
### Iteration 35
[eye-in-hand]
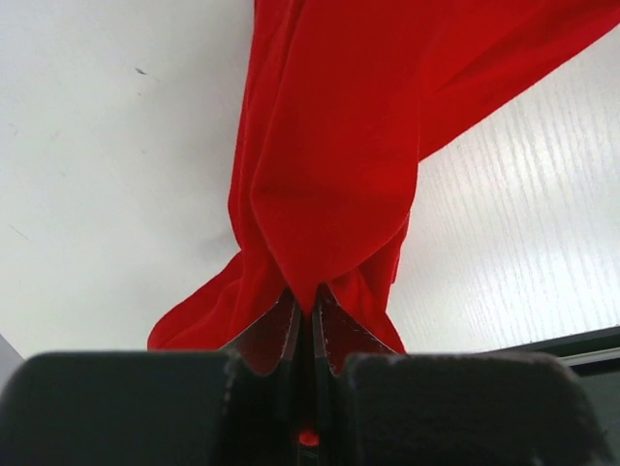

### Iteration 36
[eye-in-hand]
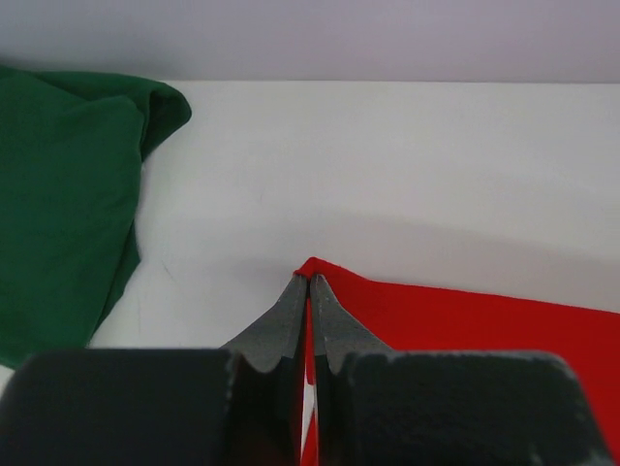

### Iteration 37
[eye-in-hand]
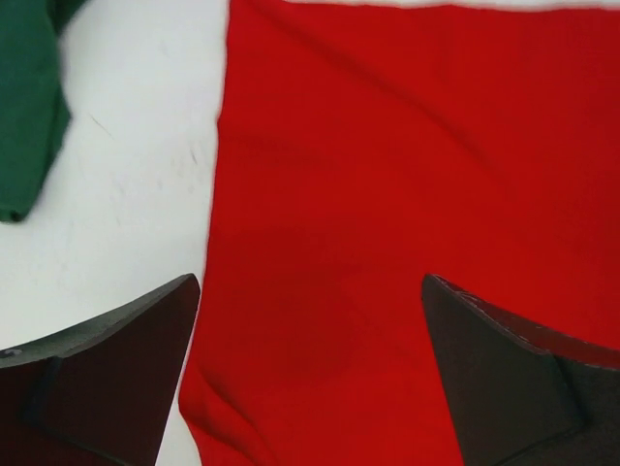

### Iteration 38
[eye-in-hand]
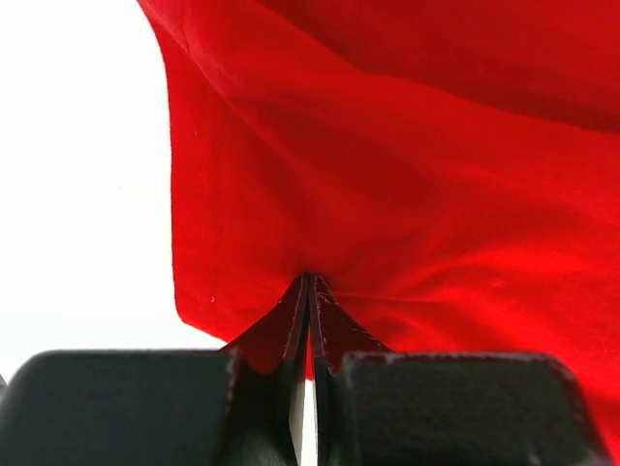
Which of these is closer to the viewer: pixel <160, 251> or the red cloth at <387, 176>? the red cloth at <387, 176>
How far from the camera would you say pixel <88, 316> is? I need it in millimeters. 228 mm
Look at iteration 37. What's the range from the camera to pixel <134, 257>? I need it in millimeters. 322 mm
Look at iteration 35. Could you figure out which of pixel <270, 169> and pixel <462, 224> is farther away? pixel <462, 224>
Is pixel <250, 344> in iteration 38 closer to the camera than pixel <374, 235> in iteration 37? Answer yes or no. yes
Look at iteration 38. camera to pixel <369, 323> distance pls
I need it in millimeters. 143 mm
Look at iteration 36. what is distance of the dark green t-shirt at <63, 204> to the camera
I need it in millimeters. 284 mm
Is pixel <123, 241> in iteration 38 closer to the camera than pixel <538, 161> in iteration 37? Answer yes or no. yes
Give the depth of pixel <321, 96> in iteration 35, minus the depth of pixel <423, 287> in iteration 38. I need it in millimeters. 29 mm
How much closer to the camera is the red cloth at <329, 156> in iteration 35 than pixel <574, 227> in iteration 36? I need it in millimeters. 127 mm
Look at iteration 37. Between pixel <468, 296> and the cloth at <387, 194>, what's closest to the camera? pixel <468, 296>
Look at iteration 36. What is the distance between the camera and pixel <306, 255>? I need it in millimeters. 292 mm
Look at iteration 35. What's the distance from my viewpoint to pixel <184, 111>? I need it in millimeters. 236 mm
